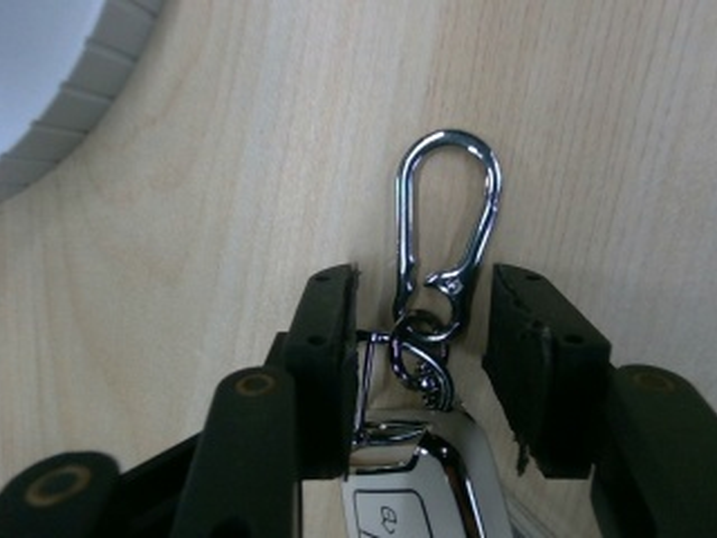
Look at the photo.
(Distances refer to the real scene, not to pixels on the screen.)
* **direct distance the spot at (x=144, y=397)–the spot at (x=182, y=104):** 2.9 in.
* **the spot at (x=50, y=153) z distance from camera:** 4.4 in.
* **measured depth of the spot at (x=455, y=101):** 4.0 in.
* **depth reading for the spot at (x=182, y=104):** 4.4 in.
